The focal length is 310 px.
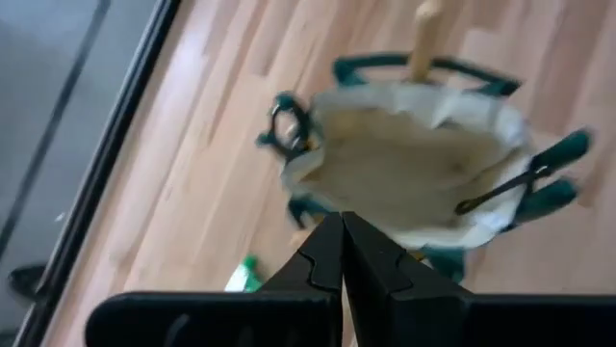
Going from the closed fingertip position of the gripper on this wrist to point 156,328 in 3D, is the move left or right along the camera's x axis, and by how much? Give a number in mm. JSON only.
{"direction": "left", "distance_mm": 28}

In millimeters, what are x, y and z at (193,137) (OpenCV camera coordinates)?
(-165, -56, 442)

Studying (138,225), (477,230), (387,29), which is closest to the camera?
(477,230)

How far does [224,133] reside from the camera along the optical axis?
43.2cm

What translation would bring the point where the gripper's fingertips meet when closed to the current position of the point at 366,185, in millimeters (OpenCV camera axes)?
(53, -9, 244)

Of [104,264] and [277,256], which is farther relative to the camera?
[104,264]

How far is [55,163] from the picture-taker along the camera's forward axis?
1.632m

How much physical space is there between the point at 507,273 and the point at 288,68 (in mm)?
360

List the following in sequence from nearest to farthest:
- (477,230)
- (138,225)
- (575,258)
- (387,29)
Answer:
(477,230), (575,258), (387,29), (138,225)

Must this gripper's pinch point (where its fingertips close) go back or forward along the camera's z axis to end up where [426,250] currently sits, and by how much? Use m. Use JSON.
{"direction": "forward", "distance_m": 0.105}

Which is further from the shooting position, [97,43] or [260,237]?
[97,43]

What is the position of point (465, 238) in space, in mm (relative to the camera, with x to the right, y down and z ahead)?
(112, 45, 223)

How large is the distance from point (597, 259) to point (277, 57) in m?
0.436

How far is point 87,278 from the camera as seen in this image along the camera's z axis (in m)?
0.452

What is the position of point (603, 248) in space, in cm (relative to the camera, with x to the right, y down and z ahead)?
(30.1, 7.4, 31.6)

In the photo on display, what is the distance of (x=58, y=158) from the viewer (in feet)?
5.356

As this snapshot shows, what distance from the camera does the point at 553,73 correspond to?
347 millimetres

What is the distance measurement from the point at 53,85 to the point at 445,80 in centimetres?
210.3

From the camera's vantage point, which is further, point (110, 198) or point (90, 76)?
point (90, 76)

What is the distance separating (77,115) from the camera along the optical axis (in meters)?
1.637

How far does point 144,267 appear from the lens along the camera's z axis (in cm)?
43.3

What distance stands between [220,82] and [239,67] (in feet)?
0.109

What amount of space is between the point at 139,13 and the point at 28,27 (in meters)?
0.756

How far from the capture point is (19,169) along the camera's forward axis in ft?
5.525

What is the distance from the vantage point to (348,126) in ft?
0.940

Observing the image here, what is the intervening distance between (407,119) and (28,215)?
83.01 inches

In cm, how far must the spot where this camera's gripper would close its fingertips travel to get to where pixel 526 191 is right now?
17.1
